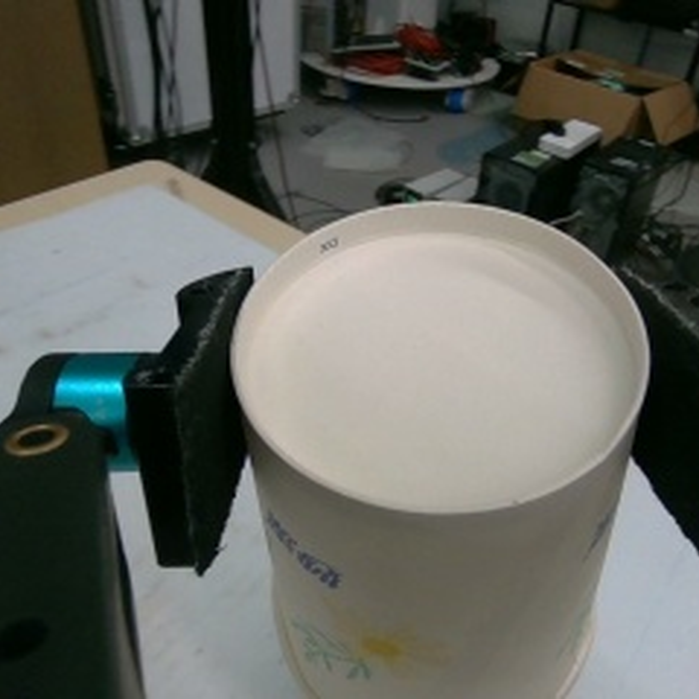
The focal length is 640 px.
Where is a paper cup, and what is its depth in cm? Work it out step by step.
Pixel: (426, 438)
Edge pixels: (251, 451), (630, 451)
Apparent span = 630 - 251 = 379 px
Actual span ~ 4.9 cm
Distance from the camera = focal length * actual span / apparent span = 640 * 4.9 / 379 = 8.3 cm
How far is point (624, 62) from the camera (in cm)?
308.3
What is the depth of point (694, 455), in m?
0.08
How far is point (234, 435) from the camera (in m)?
0.09
